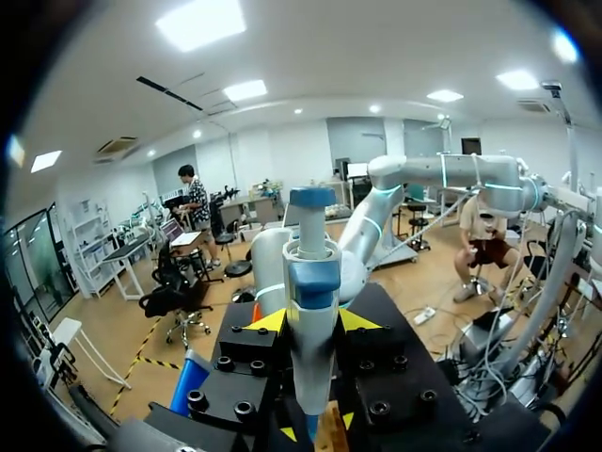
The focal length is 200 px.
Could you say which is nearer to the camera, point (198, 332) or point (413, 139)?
point (198, 332)

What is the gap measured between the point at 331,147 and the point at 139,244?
489.6 centimetres

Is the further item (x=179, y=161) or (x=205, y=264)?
(x=179, y=161)

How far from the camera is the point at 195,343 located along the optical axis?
56.73 inches

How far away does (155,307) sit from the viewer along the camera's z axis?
1.249 metres

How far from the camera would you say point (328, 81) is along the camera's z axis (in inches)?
98.60

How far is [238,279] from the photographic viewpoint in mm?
2525

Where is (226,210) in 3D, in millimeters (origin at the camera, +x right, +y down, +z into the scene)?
(-1642, -489, 3659)

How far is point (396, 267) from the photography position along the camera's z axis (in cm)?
226.3

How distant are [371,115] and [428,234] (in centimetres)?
367.5

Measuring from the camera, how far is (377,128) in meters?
4.922

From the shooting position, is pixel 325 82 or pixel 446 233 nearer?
pixel 325 82

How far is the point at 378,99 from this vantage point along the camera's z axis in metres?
3.197

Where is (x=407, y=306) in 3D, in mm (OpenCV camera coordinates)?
(915, 666, 1629)

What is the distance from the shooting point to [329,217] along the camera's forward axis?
1915mm

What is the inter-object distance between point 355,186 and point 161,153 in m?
5.423

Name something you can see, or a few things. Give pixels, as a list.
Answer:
- pipette (310, 273)

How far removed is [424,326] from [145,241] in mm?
3644
